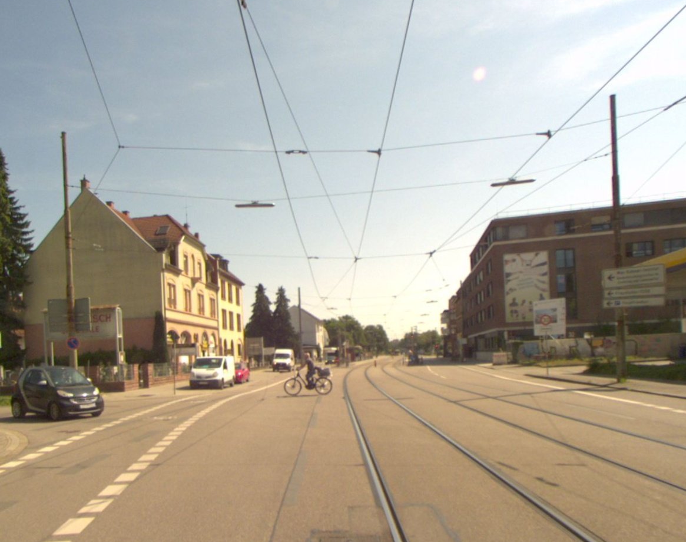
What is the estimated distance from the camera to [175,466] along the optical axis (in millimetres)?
7798

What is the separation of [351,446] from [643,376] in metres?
19.5

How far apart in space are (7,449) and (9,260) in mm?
38733

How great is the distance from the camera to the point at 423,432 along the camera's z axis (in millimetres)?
10972

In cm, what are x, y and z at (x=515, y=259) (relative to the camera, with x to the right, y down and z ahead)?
(2052, -90, 6918)

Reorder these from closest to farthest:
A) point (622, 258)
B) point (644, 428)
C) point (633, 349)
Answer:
point (644, 428)
point (633, 349)
point (622, 258)

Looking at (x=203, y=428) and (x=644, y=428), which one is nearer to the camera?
(x=644, y=428)

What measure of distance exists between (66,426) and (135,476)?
7.86m

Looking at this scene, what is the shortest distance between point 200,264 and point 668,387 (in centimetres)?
4187

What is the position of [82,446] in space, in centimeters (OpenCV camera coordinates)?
(-524, 348, 984)

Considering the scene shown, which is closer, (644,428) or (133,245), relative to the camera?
(644,428)

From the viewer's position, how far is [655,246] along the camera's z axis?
219ft

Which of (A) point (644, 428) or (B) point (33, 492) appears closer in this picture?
(B) point (33, 492)

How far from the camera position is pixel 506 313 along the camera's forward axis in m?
68.3

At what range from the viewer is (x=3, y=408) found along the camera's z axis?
19.6 meters

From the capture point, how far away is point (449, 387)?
977 inches

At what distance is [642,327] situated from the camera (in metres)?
63.2

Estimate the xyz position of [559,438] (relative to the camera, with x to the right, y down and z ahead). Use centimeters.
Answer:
(389, 307, 987)

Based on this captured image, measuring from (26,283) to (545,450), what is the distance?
44.4m

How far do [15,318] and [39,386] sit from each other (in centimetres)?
3278

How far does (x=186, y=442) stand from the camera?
999cm

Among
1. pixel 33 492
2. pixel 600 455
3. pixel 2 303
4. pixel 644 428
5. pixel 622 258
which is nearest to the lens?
pixel 33 492

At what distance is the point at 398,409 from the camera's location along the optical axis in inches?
630
